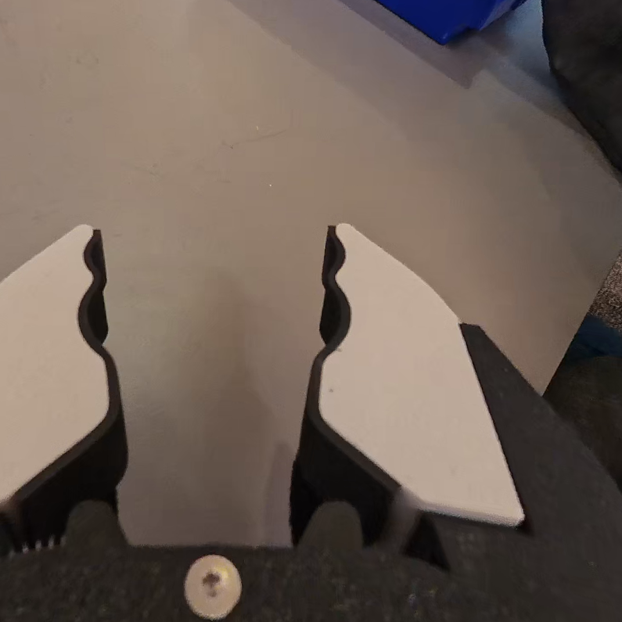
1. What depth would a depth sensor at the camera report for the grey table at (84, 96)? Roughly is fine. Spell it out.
Twenty-five centimetres
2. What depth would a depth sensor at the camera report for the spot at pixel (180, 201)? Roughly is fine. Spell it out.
Twenty-four centimetres
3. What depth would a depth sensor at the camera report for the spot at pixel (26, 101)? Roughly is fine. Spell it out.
Twenty-three centimetres
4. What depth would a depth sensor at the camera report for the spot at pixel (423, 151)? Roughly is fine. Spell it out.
Thirty-two centimetres
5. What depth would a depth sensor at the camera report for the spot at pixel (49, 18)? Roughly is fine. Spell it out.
Twenty-six centimetres
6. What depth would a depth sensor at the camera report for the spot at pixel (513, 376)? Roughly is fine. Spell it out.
Nine centimetres
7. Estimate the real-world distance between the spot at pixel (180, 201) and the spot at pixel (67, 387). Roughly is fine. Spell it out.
Eighteen centimetres
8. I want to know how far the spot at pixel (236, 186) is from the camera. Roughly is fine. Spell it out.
Twenty-six centimetres
